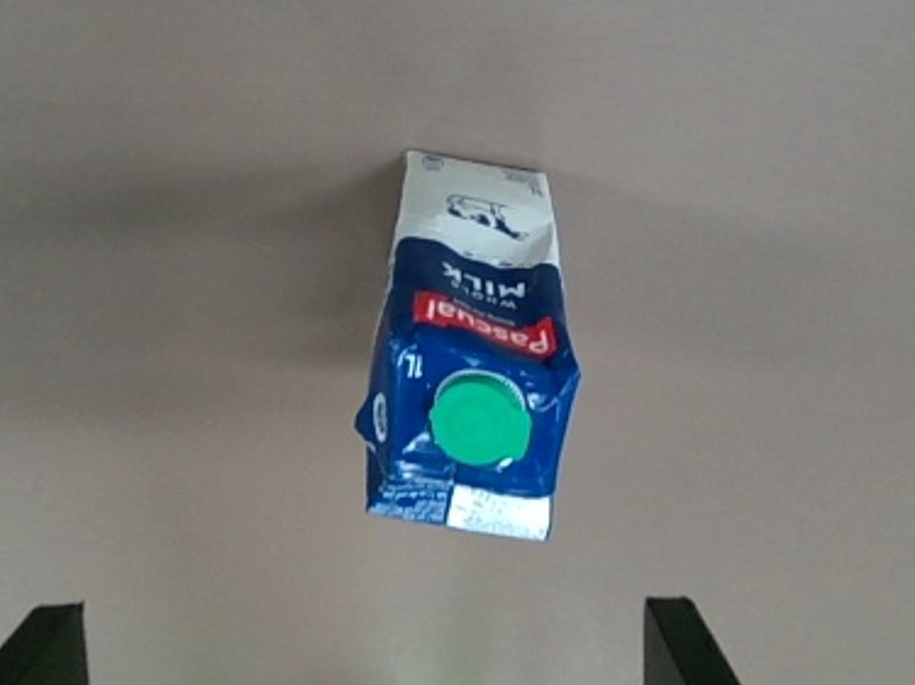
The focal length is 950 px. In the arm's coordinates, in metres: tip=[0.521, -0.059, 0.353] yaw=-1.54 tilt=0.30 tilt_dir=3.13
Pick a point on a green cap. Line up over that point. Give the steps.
Green cap: at (479, 415)
Spot straight below the gripper: (407, 115)
Error right in the picture ≈ 0.028 m
Error up in the picture ≈ -0.056 m
Picture right, in the arm's axes = (cos(yaw), sin(yaw)) = (cos(-1.54), sin(-1.54)) = (0.031, -1.000)
Picture up, in the arm's axes = (-sin(yaw), cos(yaw)) = (1.000, 0.031)
Move = error right · picture right + error up · picture up = 0.028 · (0.031, -1.000) + (-0.056) · (1.000, 0.031) = (-0.055, -0.030) m
Target = tip + move = (0.521, -0.059) + (-0.055, -0.030) = (0.466, -0.089) m
Distance to move = √((-0.055)² + (-0.030)²) = 0.063 m
Lined up already (within 0.02 m)? 0.063 ≥ 0.02, so no
